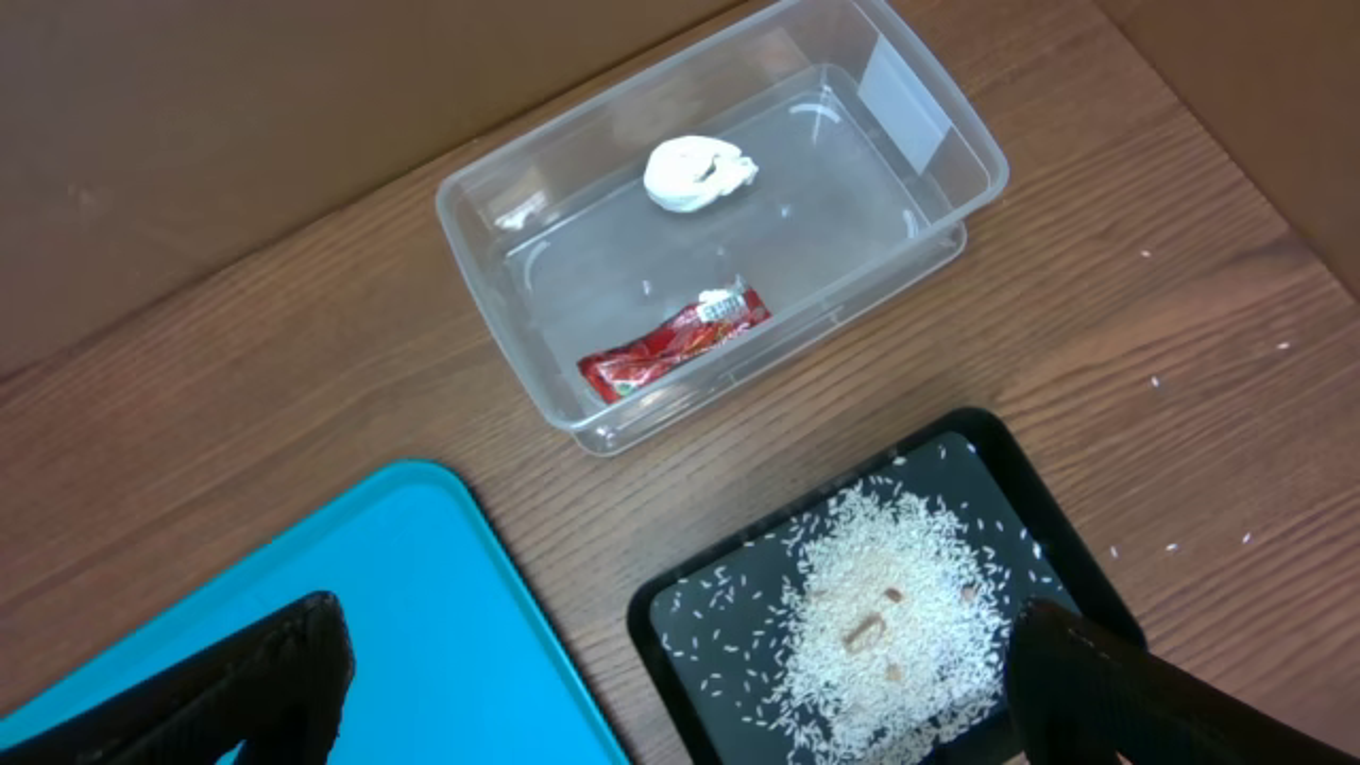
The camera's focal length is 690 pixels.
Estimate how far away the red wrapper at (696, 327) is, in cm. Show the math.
Physical size ≈ 13.4 cm
Endpoints: (592, 384), (756, 295)
Size in the image = sqrt((756 - 592)^2 + (384 - 295)^2) = 187 px
Distance from the camera = focal length * physical size / size in the image = 690 * 13.4 / 187 = 49.4 cm
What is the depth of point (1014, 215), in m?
0.516
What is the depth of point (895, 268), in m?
0.494
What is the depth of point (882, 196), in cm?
52.2
